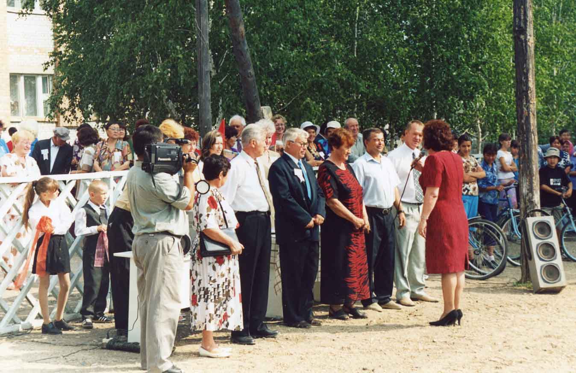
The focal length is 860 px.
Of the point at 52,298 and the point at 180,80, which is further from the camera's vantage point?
the point at 180,80

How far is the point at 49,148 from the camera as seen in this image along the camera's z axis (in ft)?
40.2

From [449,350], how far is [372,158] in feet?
8.75

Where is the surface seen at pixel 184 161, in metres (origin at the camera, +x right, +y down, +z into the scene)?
(-0.78, -0.19, 6.54)

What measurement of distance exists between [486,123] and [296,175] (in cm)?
2214

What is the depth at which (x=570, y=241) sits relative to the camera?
12.9 meters

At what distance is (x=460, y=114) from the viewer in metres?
24.1

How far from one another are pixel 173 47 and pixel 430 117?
7972mm

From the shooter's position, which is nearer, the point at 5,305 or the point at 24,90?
the point at 5,305

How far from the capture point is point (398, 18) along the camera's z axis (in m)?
23.0

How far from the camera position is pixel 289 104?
66.5ft

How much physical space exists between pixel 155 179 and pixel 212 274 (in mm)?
1177

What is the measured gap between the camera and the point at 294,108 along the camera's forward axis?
20.2 m

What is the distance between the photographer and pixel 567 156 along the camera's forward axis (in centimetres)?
1479

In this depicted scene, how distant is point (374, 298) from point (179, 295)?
349 cm

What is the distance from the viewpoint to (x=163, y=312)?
6484 millimetres

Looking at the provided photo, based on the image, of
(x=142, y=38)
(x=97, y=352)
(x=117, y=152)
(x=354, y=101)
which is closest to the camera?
(x=97, y=352)

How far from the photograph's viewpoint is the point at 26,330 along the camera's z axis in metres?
8.52

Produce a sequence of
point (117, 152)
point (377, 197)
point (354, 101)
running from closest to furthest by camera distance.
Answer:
point (377, 197) < point (117, 152) < point (354, 101)

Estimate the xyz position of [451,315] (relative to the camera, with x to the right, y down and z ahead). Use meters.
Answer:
(1.58, 1.25, 8.34)

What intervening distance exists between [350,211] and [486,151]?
5068mm

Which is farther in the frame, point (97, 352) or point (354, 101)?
point (354, 101)

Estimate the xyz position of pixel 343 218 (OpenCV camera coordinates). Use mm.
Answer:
(572, 328, 8828)
